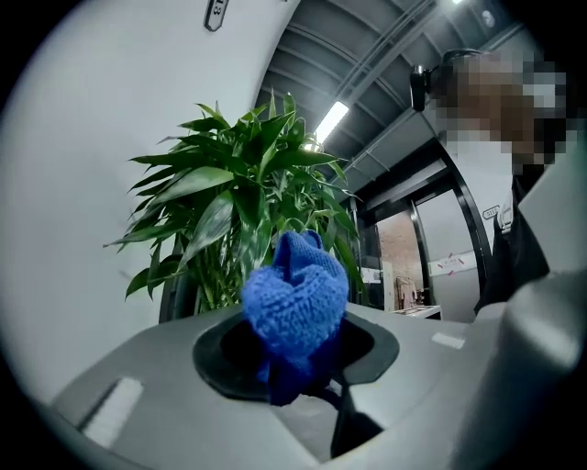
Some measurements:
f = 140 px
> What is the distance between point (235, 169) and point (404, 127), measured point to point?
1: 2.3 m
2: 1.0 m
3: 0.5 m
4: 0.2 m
1
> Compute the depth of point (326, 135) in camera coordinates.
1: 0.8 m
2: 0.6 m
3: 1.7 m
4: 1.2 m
3
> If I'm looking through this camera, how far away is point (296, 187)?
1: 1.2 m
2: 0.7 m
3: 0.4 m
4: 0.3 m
3
